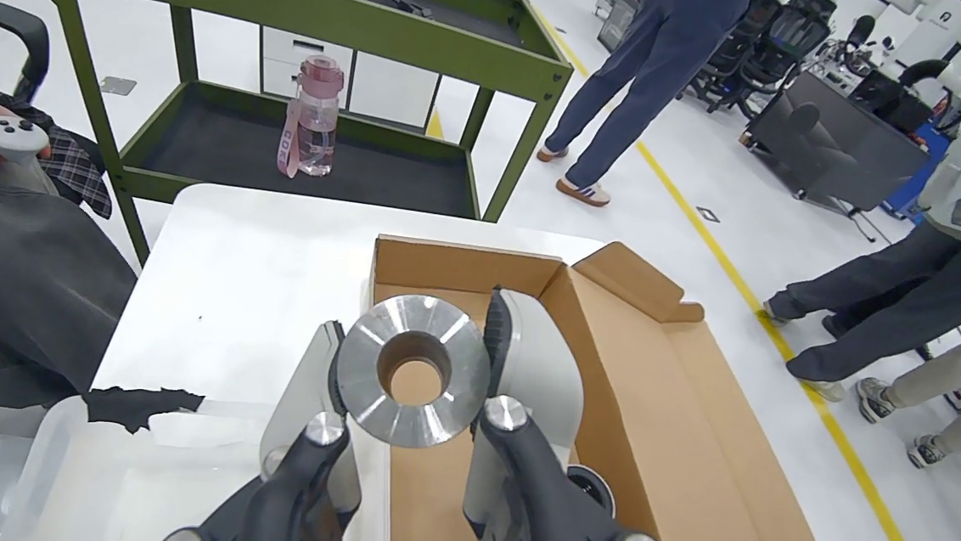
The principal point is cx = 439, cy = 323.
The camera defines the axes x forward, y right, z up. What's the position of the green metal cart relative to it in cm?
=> (47.3, -17.8, 38.3)
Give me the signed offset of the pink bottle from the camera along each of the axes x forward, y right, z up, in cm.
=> (75.7, -22.3, 38.6)
